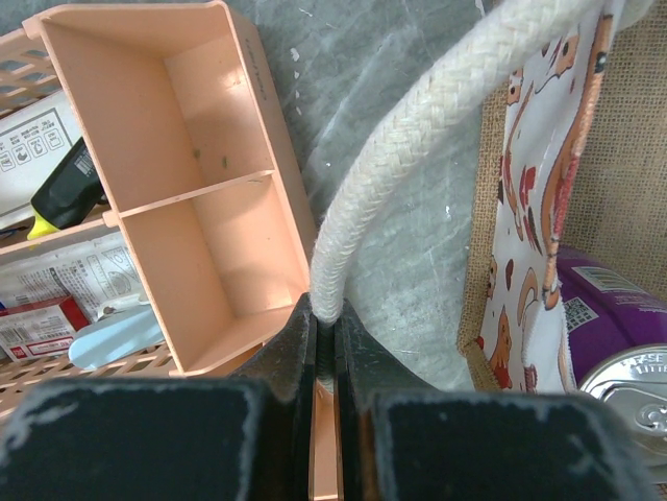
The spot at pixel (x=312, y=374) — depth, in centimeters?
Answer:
8.3 cm.
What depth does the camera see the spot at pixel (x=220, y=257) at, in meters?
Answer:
0.244 m.
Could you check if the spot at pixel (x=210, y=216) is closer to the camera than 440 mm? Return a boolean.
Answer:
True
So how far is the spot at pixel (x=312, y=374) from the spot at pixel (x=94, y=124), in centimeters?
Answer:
15.7 cm.
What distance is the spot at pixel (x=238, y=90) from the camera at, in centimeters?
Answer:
23.8 cm.
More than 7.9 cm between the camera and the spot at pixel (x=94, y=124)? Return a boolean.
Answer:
True
